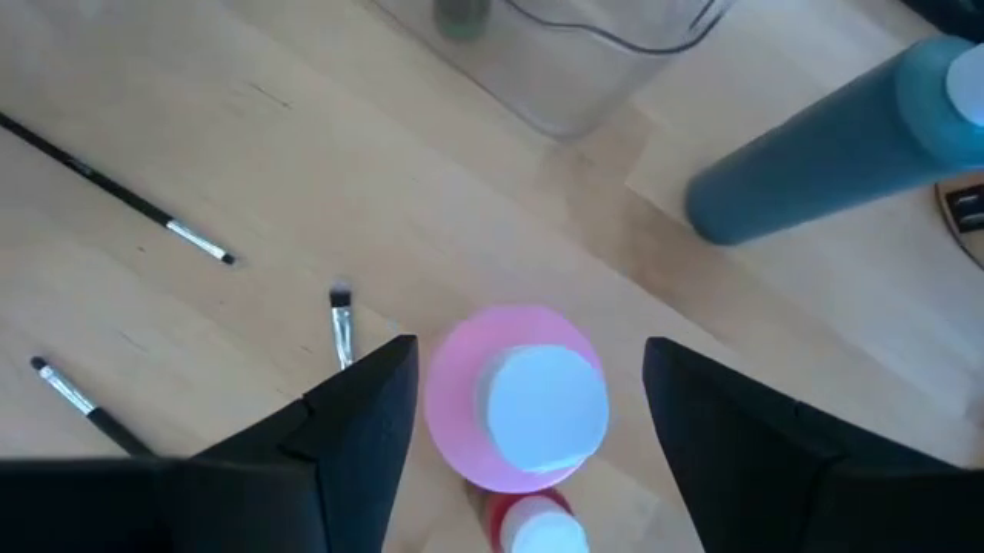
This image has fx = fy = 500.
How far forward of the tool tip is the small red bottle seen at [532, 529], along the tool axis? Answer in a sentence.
Counting only the direction the gripper points, the small red bottle seen at [532, 529] is ahead of the jaw tips by 2.7 cm.
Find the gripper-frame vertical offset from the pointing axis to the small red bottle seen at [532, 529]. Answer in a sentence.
For the arm to point straight at the small red bottle seen at [532, 529], its up/down shift in the gripper's frame is 8.0 cm down.
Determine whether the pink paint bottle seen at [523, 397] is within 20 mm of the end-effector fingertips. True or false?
True
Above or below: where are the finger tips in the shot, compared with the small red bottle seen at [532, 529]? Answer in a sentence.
The finger tips appear above the small red bottle seen at [532, 529] in the shot.
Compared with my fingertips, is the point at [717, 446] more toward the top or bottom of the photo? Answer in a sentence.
The point at [717, 446] is closer to the bottom edge than the fingertips.
